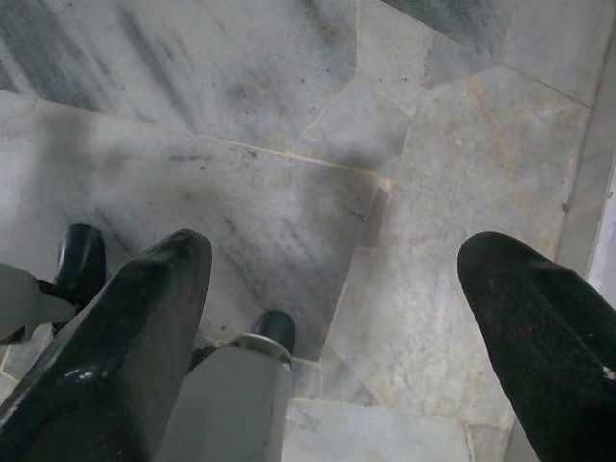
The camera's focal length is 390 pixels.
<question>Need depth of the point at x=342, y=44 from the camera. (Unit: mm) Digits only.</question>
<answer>673</answer>
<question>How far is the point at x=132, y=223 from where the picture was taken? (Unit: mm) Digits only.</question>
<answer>645</answer>
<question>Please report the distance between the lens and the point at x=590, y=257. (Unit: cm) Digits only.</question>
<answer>58.2</answer>
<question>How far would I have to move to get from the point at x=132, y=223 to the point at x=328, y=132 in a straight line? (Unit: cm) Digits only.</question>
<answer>35.9</answer>
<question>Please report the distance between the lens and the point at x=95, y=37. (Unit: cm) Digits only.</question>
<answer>66.8</answer>
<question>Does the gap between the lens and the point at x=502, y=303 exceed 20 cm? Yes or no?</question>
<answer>No.</answer>
